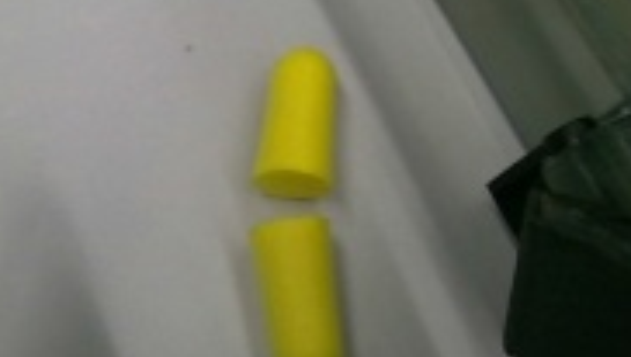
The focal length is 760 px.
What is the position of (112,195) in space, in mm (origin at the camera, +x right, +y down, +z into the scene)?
(-34, 3, 123)

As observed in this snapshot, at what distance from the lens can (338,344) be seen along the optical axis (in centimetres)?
11.4

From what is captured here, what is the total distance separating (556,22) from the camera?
112 mm

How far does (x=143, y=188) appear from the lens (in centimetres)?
12.4

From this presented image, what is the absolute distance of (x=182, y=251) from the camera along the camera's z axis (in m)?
0.122

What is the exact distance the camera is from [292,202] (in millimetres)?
128

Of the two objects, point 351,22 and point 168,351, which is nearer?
point 168,351

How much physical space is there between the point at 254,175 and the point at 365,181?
21 millimetres

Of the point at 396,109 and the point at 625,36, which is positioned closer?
the point at 625,36

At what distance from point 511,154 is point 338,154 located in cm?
2.9

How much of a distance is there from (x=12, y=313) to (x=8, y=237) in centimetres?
1.3

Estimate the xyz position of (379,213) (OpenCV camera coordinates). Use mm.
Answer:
(10, 6, 130)

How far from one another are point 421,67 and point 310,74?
0.024 m

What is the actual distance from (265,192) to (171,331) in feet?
0.088

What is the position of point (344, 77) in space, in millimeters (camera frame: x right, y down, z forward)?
(5, -18, 137)

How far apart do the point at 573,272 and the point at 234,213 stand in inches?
2.20

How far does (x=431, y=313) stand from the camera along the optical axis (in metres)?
0.126

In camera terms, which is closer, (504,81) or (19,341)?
(19,341)

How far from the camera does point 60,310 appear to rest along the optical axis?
0.115 m

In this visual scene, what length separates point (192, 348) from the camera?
117 mm

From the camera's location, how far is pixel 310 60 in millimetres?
126
